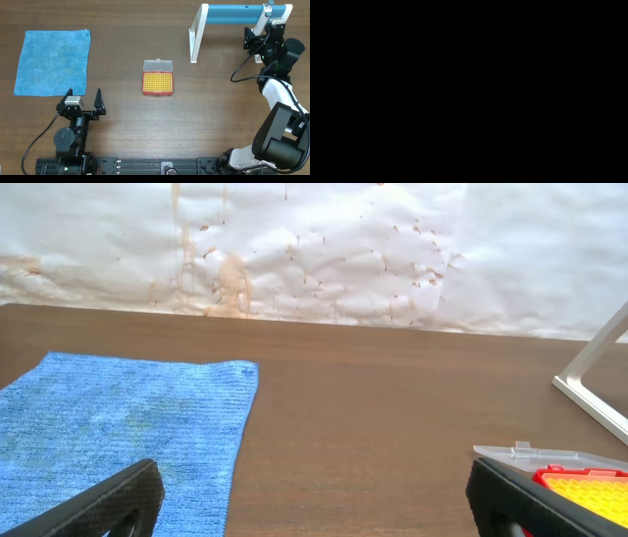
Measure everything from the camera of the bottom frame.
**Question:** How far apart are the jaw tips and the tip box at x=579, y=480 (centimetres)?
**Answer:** 27.4

